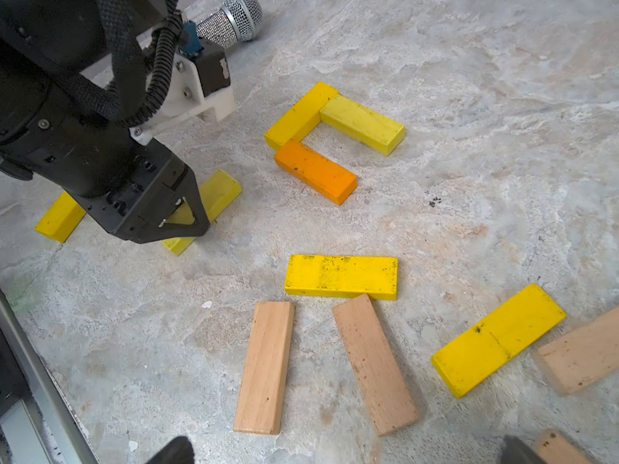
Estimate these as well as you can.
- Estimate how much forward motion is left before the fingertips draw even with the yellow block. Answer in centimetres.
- ~16.8 cm
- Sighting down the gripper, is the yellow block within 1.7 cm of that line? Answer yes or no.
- no
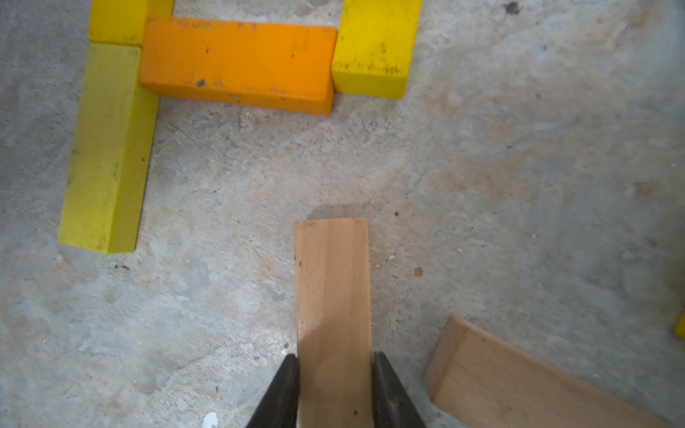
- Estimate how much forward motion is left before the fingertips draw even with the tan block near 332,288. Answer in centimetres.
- ~0.9 cm
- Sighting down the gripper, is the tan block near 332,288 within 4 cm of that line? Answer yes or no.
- yes
